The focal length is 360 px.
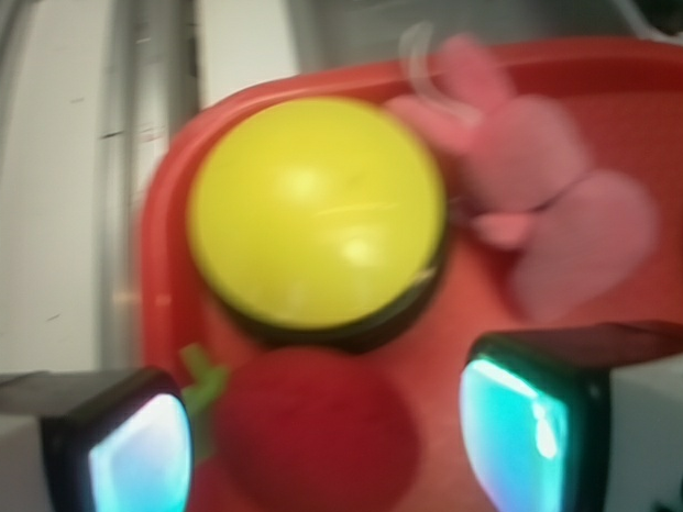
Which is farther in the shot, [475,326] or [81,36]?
[81,36]

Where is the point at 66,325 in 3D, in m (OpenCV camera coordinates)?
(-0.119, 0.030, 0.146)

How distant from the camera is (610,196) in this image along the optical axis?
0.310ft

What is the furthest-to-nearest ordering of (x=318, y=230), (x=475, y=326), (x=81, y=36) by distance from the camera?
(x=81, y=36)
(x=475, y=326)
(x=318, y=230)

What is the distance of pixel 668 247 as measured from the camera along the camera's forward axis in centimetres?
12.1

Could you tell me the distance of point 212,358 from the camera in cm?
11.8

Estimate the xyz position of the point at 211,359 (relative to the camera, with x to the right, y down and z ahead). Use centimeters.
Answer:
(-4.3, 3.4, 11.7)

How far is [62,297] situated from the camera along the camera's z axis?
150 millimetres

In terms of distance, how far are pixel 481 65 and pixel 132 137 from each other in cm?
13.1

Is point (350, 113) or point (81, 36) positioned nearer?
point (350, 113)

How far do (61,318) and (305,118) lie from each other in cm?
13.8

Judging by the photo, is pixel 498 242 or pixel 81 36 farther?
pixel 81 36

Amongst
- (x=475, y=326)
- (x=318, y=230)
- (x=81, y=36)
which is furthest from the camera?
(x=81, y=36)

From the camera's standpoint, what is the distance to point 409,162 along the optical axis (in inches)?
3.94

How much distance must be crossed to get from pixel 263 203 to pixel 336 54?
93mm

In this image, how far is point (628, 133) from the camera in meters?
0.133

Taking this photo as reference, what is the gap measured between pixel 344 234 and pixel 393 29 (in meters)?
0.115

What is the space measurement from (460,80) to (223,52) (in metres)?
0.105

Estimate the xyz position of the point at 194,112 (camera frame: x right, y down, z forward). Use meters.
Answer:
(-0.061, -0.060, 0.147)

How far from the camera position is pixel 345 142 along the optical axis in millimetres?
101

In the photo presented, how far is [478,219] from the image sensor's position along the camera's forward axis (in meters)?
0.110

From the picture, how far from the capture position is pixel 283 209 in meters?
0.096

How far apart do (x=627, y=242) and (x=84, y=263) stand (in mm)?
198
